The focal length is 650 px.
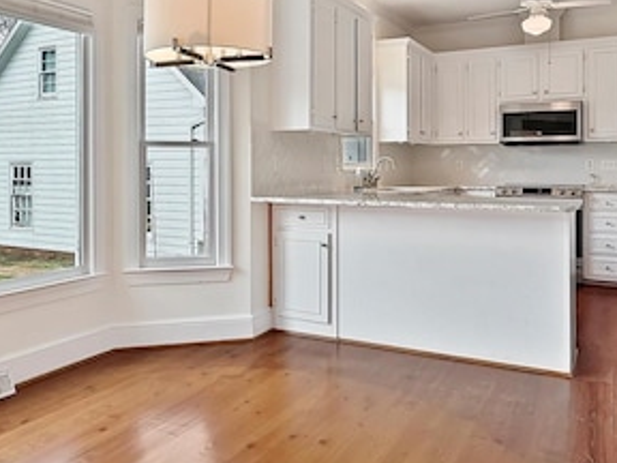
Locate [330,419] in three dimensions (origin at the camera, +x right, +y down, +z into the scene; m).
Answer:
(0.09, 0.85, 3.13)

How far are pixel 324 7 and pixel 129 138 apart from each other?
5.53ft

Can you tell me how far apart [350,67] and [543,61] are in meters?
2.79

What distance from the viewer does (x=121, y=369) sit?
3728 mm

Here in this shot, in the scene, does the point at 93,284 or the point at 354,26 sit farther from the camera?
the point at 354,26

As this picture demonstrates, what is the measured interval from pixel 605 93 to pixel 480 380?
4.04 meters

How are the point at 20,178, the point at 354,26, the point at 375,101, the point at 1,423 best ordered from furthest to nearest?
the point at 375,101 > the point at 354,26 > the point at 20,178 > the point at 1,423

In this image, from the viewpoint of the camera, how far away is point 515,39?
7.12m

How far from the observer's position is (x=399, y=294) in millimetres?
4228

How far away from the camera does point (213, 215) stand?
14.1ft

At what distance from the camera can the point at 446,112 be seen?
23.5 ft

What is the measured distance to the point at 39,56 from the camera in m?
3.50

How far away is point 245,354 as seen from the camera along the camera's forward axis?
4.08 metres

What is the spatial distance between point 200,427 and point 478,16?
198 inches

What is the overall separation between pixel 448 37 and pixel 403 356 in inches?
178

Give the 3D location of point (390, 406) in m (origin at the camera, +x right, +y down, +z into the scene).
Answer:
(0.39, 0.83, 3.32)

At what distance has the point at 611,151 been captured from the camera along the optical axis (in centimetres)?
681

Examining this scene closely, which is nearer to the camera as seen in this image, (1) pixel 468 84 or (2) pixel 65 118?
(2) pixel 65 118

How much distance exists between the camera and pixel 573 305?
151 inches

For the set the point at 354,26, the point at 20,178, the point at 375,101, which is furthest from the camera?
the point at 375,101

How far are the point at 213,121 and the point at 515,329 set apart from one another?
7.33 ft

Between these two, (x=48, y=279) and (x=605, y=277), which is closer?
(x=48, y=279)

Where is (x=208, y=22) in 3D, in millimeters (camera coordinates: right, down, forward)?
(-360, -751, 2229)
